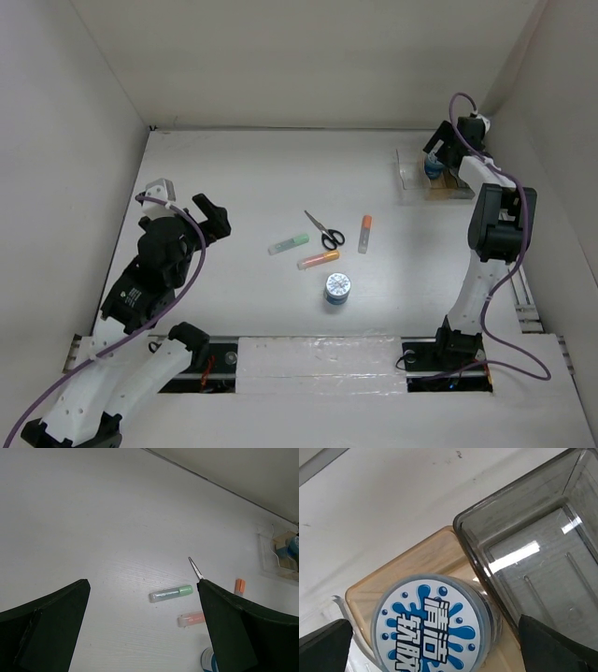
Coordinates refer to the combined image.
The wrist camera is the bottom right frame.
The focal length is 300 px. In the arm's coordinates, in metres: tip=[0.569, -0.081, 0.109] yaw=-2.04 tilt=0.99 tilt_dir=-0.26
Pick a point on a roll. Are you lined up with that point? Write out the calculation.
Roll: at (428, 644)
Where the gripper would land if lowered straight down: (438, 623)
Error right in the picture: about -0.006 m
Error up in the picture: about -0.011 m
Picture right, in the arm's axes = (cos(yaw), sin(yaw)) = (cos(-2.04), sin(-2.04)) = (-0.452, -0.892)
Picture up, in the arm's axes = (-sin(yaw), cos(yaw)) = (0.892, -0.452)
Move = error right * picture right + error up * picture up = -0.006 * (-0.452, -0.892) + (-0.011) * (0.892, -0.452) = (-0.007, 0.010) m
New position = tip + move = (0.569, -0.081) + (-0.007, 0.010) = (0.562, -0.071) m
Distance to move = sqrt((-0.007)^2 + 0.010^2) = 0.012 m
Lined up (within 0.02 m)? 0.012 < 0.02, so yes
